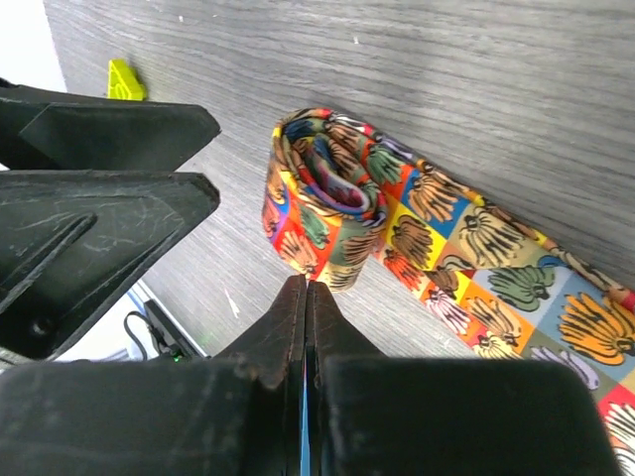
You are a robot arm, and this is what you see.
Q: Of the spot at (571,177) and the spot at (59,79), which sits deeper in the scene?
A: The spot at (59,79) is the farther one.
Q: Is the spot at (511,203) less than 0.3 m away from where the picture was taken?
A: Yes.
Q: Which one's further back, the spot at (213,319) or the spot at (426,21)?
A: It's the spot at (213,319).
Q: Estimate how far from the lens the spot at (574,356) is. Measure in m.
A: Its depth is about 0.114 m.
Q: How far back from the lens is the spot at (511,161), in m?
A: Maybe 0.121 m.
